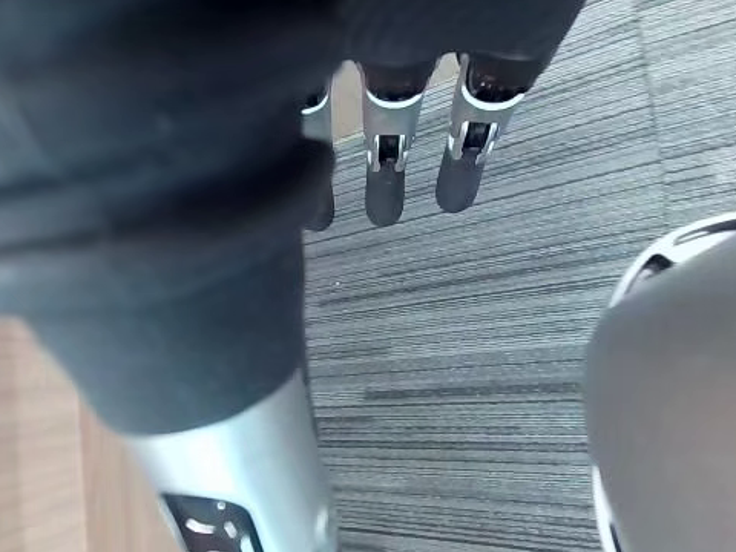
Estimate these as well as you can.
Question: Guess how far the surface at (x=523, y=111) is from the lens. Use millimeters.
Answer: About 603 millimeters.

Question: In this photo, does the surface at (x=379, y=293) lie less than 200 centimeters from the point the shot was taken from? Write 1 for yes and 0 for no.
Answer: 1

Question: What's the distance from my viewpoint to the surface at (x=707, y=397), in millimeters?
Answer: About 88 millimeters.

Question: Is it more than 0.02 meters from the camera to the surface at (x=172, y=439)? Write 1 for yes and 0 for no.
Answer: 1

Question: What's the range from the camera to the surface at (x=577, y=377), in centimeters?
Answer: About 54.9 centimeters.

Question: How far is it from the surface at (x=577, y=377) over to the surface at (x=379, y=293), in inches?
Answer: About 10.5 inches.

